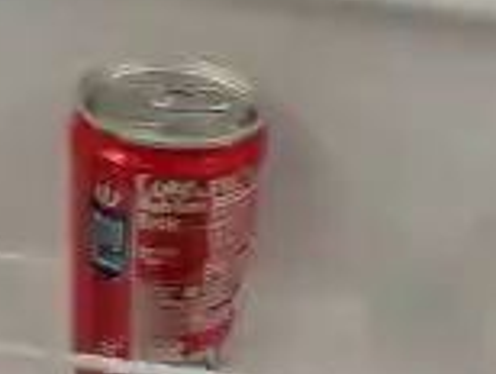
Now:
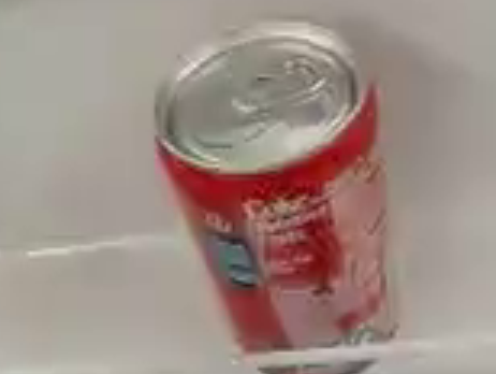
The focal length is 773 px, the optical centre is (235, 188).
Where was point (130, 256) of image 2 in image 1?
out of view
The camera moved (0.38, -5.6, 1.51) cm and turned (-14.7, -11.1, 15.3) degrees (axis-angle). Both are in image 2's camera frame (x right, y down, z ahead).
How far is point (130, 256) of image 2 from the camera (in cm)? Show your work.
In image 1: out of view, so can't triangulate
Depth by eye ≈ 29.1 cm
